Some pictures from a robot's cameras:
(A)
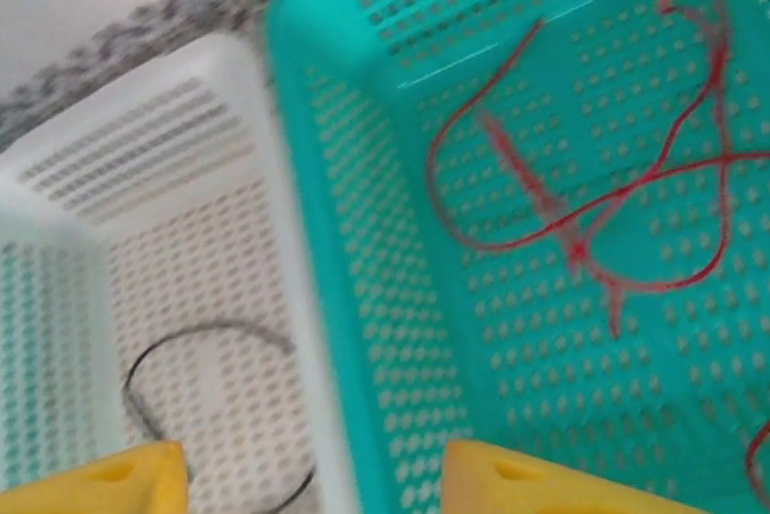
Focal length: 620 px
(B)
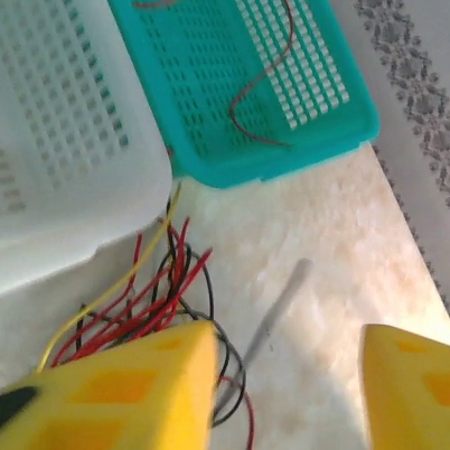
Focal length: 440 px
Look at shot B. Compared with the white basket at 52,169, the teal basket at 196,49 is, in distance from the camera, farther.
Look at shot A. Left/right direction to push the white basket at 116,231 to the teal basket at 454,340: right.
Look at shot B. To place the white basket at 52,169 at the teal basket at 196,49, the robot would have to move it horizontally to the right in the image.
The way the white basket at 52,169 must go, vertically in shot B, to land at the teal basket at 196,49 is up.
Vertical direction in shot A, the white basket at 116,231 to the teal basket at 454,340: down.
